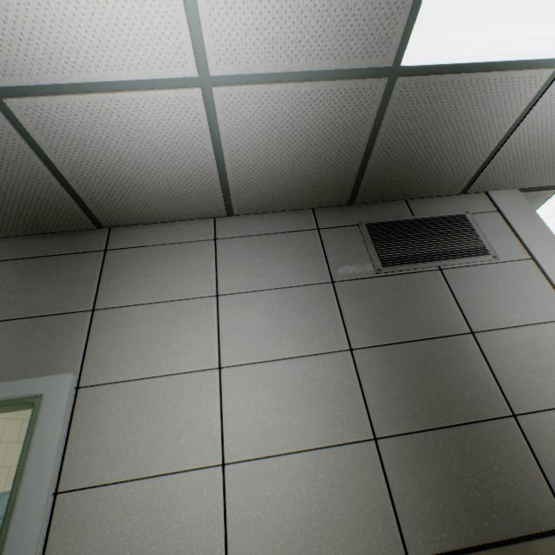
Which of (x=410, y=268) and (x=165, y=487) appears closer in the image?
(x=165, y=487)

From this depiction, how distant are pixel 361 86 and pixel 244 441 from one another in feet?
6.65

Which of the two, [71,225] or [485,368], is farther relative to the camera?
[71,225]

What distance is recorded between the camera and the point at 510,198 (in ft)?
7.84

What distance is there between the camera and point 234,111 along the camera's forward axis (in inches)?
60.7

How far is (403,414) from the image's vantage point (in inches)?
61.4

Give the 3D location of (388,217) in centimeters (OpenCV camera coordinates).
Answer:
(92, -50, 229)

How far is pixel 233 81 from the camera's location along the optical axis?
1.43 metres

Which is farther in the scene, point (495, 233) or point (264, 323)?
point (495, 233)

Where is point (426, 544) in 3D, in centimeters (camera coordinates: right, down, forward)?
(69, 124, 129)

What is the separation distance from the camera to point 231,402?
157cm

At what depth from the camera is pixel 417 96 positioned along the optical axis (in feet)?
5.30

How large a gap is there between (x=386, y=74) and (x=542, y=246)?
5.92ft

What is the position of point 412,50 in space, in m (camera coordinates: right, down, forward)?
(0.68, -1.15, 1.41)

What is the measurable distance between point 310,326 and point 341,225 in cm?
91

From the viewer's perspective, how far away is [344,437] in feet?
4.91

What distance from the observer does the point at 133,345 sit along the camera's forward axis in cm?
173

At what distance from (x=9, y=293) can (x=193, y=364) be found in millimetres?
1404

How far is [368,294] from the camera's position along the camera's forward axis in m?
1.93

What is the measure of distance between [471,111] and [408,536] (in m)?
2.38

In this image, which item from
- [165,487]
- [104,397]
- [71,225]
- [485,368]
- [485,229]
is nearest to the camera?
[165,487]

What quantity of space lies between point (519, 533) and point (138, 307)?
7.79ft

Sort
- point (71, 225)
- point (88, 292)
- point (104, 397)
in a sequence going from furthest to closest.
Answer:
point (71, 225) > point (88, 292) > point (104, 397)
